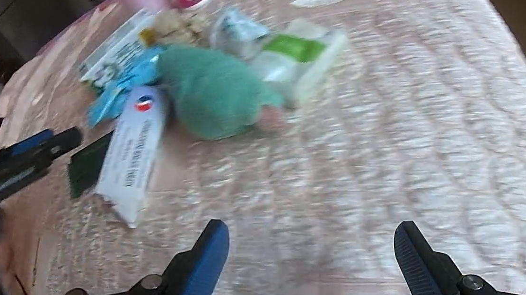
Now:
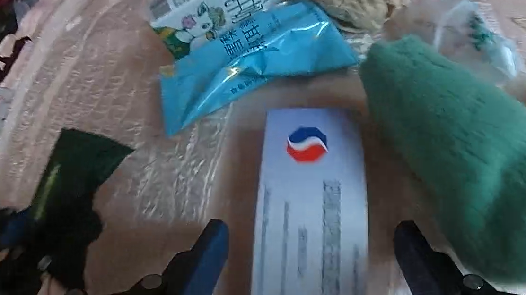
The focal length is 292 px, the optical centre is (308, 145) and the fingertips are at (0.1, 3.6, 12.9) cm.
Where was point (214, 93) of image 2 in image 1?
[109, 105]
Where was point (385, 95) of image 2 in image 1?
[163, 73]
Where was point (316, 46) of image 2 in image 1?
[155, 67]
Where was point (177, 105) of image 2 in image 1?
[94, 116]
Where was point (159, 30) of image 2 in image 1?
[84, 82]
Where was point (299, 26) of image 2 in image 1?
[146, 60]
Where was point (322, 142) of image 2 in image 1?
[151, 102]
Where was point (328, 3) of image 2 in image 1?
[162, 42]
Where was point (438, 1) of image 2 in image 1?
[217, 18]
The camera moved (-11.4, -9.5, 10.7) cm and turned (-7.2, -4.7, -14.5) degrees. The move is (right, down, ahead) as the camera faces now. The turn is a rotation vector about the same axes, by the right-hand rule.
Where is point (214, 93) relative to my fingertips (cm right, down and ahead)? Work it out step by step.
In image 1: (109, 105)
Lens distortion: too large to triangulate
Depth by eye ~ 14.7 cm
Right of the camera ~ -5.0 cm
Down from the camera ~ -2.8 cm
From the fingertips = (right, down, depth) - fingertips = (-5.0, -2.8, 14.7) - (0.1, 3.6, 12.9) = (-5.1, -6.4, 1.8) cm
If I closed now, would that point be between the fingertips? no
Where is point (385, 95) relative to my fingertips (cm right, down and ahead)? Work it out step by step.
In image 1: (163, 73)
Lens distortion: too large to triangulate
Depth by eye ~ 11.3 cm
Right of the camera = (x - centre x) * depth / focal length = (385 - 308) * 11.3 / 292 = 3.0 cm
Down from the camera = (y - centre y) * depth / focal length = (95 - 145) * 11.3 / 292 = -1.9 cm
From the fingertips = (right, down, depth) - fingertips = (3.0, -1.9, 11.3) - (0.1, 3.6, 12.9) = (2.9, -5.5, -1.6) cm
If I closed now, would that point be between the fingertips? no
